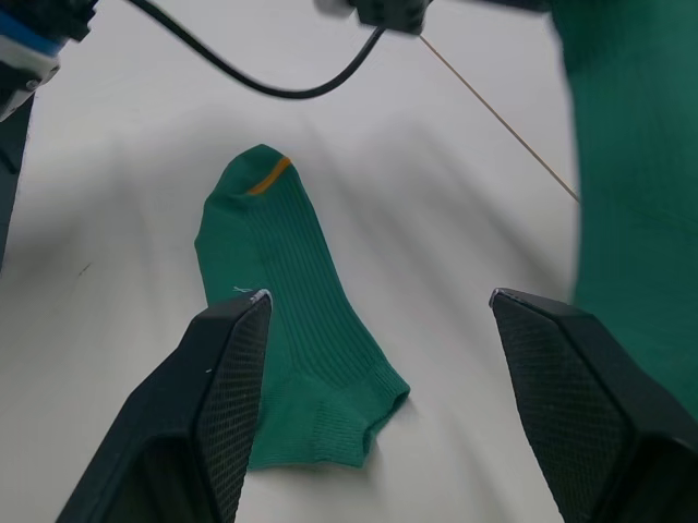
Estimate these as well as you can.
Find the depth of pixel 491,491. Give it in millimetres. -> approx. 190 mm
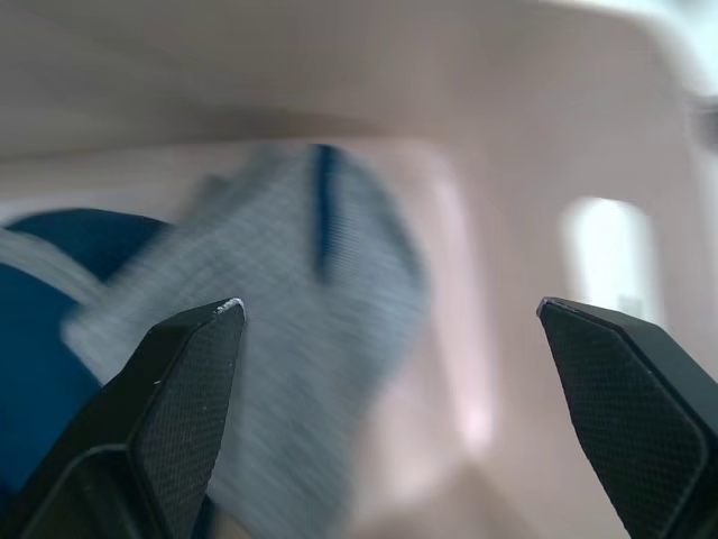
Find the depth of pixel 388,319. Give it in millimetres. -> approx. 161 mm
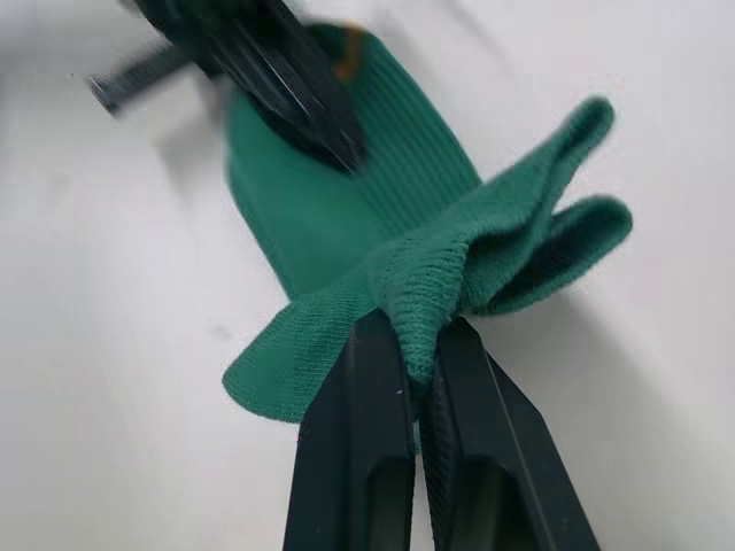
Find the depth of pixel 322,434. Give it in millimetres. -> approx. 63 mm
